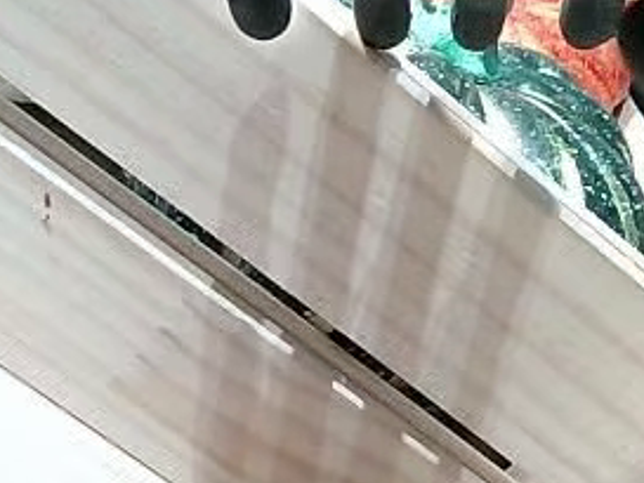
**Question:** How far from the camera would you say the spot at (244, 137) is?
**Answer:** Looks like 8 inches.

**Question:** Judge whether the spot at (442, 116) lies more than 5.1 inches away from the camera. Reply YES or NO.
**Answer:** YES

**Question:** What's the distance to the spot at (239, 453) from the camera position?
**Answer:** It's 11 inches away.

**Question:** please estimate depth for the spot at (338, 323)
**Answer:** About 9 inches.

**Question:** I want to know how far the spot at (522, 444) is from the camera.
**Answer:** 9 inches.

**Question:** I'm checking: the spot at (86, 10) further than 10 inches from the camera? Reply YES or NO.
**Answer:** NO

